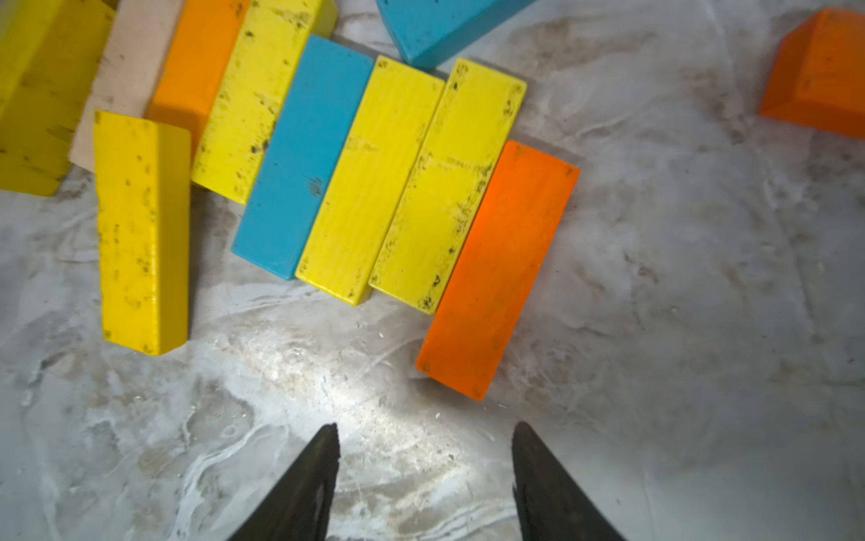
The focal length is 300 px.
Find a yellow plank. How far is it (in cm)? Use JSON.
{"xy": [482, 100], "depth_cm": 11.6}
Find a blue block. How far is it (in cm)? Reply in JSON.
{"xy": [334, 70], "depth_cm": 12.2}
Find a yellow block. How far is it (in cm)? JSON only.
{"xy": [403, 93], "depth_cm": 12.0}
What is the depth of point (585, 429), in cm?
12.3
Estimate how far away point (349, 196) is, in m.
0.122
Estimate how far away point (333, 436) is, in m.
0.091
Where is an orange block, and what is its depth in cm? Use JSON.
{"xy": [533, 183], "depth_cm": 11.4}
